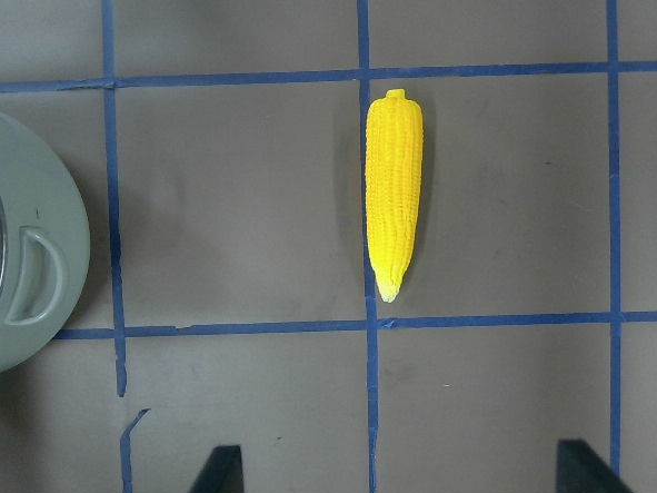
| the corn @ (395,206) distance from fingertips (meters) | 0.308 |
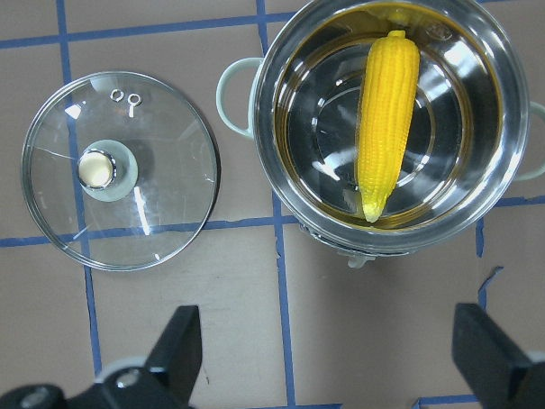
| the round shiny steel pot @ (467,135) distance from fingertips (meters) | 0.331 |
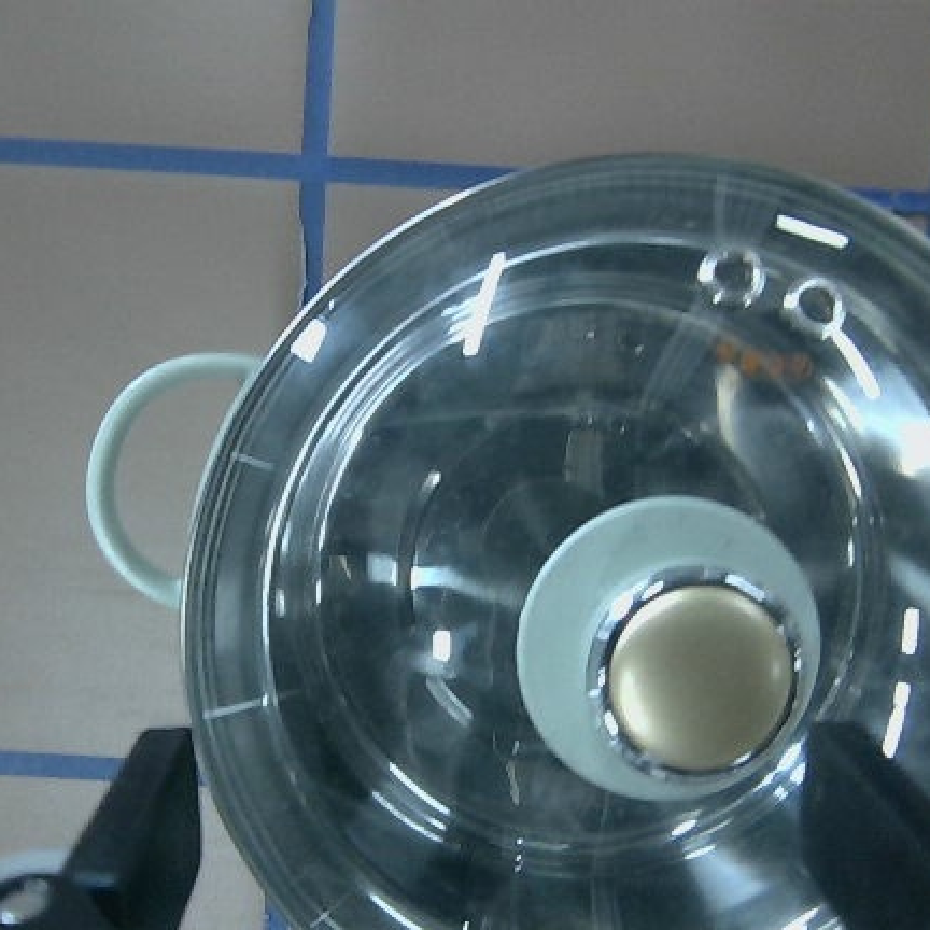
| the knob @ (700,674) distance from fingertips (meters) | 0.063 |
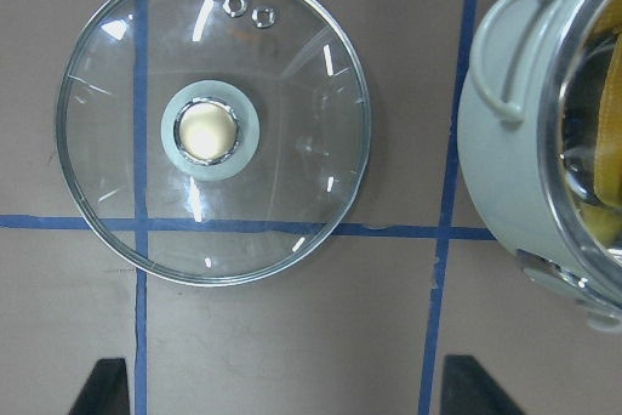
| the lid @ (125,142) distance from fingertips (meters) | 0.316 |
